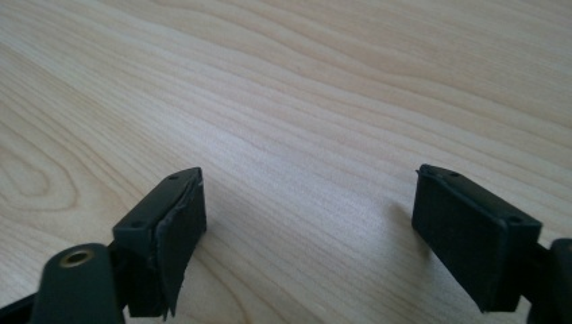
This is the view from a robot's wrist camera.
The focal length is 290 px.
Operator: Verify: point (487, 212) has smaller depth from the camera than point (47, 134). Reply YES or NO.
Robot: YES
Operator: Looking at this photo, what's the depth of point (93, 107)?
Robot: 13.3 centimeters
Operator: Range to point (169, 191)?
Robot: 7.6 centimeters
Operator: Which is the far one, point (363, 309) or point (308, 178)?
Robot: Point (308, 178)
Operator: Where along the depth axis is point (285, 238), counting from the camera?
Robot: 10.5 centimeters
